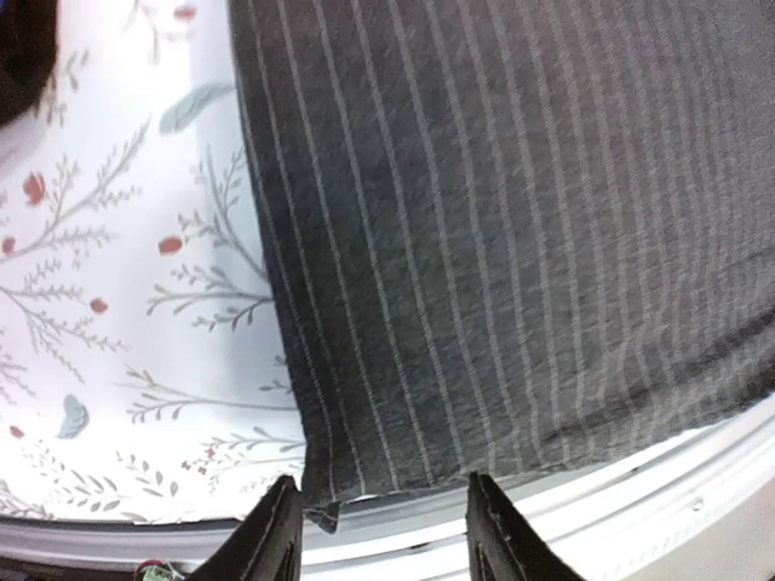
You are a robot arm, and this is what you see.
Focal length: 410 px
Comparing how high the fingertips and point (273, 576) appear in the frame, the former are higher.
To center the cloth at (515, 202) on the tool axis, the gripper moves 0.043 m right and 0.056 m up.
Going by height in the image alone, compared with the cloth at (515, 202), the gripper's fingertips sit lower.
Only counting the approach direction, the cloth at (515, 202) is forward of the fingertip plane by 0.067 m.
